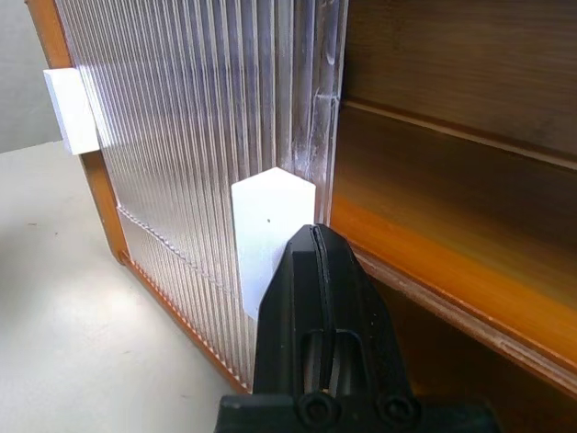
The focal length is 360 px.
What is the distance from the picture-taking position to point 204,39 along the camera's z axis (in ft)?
0.399

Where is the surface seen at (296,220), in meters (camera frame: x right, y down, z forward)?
(0.002, 0.001, 0.102)

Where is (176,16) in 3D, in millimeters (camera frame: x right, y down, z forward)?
(-41, -73, 131)

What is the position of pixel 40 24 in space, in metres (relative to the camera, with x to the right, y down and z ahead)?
(-0.147, -0.114, 0.212)

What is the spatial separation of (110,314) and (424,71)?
0.286m

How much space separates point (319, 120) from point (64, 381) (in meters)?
0.250

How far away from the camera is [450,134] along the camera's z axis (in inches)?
3.81

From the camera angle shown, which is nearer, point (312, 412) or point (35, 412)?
point (312, 412)

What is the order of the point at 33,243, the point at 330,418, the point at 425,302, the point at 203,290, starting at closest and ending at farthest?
the point at 330,418 < the point at 425,302 < the point at 203,290 < the point at 33,243

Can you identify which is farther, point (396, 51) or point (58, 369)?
point (58, 369)

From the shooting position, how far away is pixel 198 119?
0.474 feet

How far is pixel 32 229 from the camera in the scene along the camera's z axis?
0.380 m

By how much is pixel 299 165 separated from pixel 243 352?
11.4cm

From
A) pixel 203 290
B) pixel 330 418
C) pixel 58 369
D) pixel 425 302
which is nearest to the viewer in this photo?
pixel 330 418

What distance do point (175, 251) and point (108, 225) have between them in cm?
10.0

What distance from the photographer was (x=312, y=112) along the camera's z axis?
101 millimetres

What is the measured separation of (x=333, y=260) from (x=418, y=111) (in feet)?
0.152

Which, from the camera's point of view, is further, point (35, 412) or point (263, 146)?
point (35, 412)

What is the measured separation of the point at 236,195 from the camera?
4.15 inches

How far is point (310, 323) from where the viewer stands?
7.1 centimetres

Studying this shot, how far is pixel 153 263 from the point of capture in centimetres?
23.1

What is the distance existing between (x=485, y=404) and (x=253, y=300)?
7.5cm

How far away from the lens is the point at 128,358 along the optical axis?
254 mm
